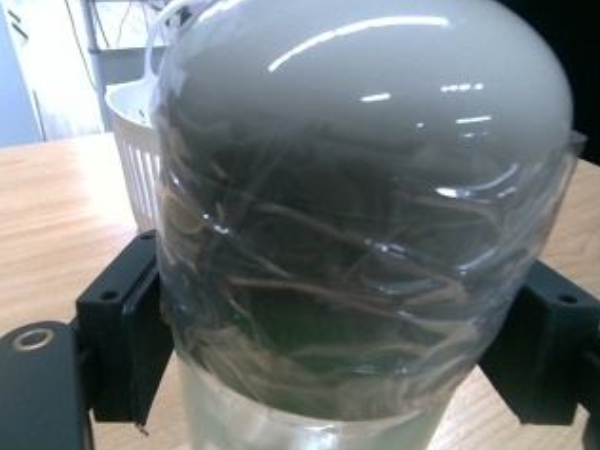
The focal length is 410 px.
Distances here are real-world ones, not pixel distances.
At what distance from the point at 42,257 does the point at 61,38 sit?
356.1 cm

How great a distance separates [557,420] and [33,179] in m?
0.41

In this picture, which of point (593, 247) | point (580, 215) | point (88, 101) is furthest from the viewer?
point (88, 101)

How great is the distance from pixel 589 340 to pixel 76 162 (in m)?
0.43

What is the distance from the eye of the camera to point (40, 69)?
8.107ft

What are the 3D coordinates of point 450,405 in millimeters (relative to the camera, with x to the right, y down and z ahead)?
(78, 93, 215)

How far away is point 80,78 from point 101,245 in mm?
2521

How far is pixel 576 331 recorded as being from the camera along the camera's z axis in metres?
0.07

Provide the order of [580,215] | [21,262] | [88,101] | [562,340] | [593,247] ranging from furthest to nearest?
1. [88,101]
2. [580,215]
3. [593,247]
4. [21,262]
5. [562,340]

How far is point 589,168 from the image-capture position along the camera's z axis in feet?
1.56

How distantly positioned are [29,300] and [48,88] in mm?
2481

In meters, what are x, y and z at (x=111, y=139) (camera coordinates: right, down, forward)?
(-0.208, -0.094, 0.443)

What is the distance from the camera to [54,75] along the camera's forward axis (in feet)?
7.86

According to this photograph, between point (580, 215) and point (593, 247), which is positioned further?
point (580, 215)

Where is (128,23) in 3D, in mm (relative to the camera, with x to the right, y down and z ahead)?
(-713, -835, 1670)

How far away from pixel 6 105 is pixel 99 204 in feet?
4.71

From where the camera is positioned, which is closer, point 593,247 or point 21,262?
point 21,262

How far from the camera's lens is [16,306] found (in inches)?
9.53

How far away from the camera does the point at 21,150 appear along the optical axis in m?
0.41

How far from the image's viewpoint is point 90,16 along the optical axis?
1.50 metres

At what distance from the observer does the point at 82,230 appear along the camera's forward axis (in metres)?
0.31

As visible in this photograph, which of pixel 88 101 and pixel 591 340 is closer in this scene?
pixel 591 340

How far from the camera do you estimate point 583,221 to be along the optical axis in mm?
381
